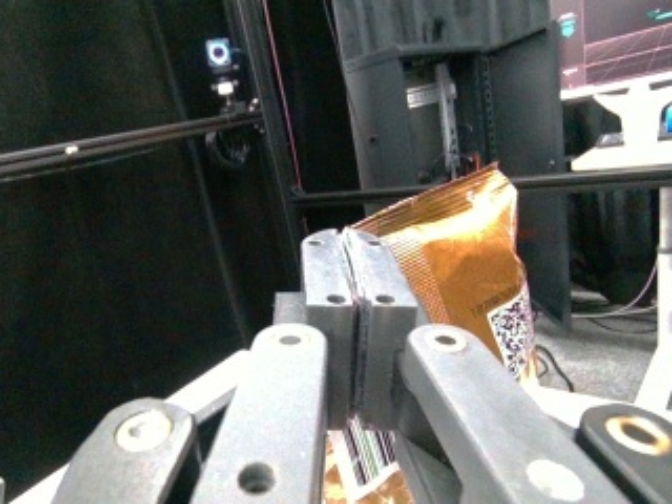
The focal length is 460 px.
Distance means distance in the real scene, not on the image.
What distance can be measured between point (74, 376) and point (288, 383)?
3.967 ft

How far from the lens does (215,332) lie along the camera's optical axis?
1.404 metres

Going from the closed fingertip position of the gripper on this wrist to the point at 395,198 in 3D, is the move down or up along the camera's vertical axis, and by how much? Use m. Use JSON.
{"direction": "up", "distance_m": 0.156}

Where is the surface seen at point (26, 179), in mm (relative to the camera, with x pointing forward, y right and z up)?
(973, -699, 164)

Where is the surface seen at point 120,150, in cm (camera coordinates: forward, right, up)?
(110.9, -54.3, 25.7)

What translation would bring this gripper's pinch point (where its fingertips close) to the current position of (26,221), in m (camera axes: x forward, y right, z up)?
(0.860, -0.698, 0.075)

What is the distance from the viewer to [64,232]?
1.038 meters

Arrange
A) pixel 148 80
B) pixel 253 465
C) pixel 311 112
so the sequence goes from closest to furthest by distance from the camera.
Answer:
pixel 253 465, pixel 148 80, pixel 311 112

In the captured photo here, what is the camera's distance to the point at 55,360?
1021mm

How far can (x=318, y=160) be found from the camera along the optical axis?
152.0 cm

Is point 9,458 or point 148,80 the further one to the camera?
point 148,80

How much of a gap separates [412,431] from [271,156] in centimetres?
148.6

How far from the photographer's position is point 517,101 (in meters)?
1.652

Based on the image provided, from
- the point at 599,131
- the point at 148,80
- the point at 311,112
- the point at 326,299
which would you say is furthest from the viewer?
the point at 599,131

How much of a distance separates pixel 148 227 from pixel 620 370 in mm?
1553

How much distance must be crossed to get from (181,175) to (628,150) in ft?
3.735

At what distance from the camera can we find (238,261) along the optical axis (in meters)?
1.482

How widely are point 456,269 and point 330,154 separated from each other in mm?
1408

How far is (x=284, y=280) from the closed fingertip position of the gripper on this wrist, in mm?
1552

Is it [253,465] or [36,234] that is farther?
[36,234]

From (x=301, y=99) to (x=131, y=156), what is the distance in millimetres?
559

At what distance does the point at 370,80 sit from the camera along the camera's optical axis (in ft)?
5.045

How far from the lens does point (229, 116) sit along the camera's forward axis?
1.401 meters

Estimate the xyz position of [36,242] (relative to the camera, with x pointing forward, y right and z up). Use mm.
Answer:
(990, -685, 22)

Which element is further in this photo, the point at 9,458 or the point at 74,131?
the point at 74,131

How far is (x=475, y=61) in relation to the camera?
188.8 cm

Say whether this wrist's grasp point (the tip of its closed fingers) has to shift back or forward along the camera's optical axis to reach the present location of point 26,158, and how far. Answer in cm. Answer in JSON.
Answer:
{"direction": "forward", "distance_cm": 83.4}
